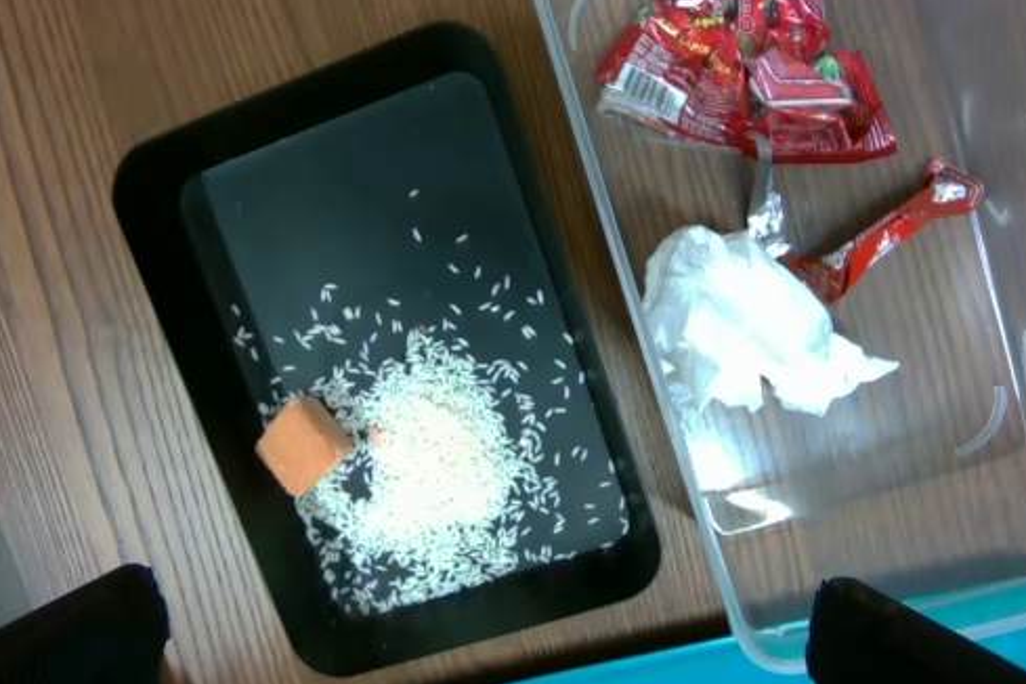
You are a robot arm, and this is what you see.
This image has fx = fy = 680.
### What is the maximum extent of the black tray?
My estimate is 27.7 cm.

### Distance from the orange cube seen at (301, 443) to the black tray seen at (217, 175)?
I'd say 14.0 cm.

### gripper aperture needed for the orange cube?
That'd be about 4.0 cm.

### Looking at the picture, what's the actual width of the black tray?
roughly 18.9 cm

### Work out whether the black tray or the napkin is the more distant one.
I think the black tray.

